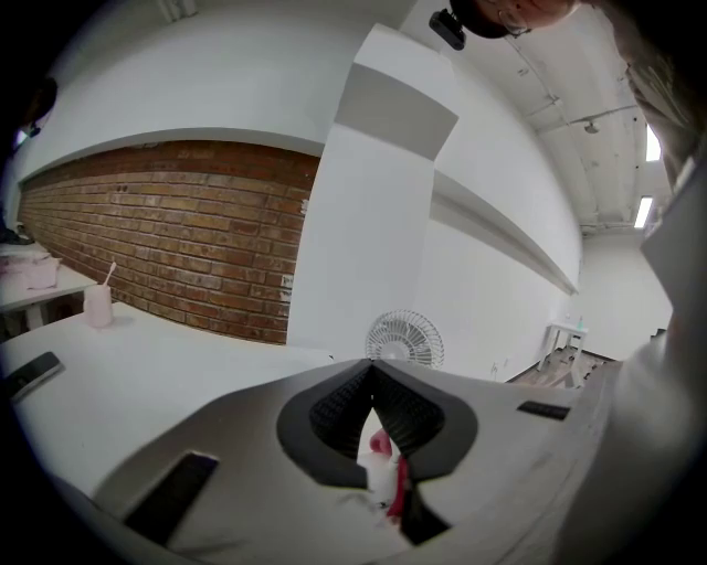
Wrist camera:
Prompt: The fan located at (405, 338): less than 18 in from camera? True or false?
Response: True.

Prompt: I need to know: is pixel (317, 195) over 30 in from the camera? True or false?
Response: False.

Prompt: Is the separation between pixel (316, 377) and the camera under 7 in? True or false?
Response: True.

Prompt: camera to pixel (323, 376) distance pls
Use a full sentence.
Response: Relative to the camera, pixel (323, 376) sits at a depth of 3.1 in.

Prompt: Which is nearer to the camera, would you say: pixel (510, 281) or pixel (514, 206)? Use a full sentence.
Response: Between pixel (510, 281) and pixel (514, 206), the one that comes first in depth is pixel (514, 206).

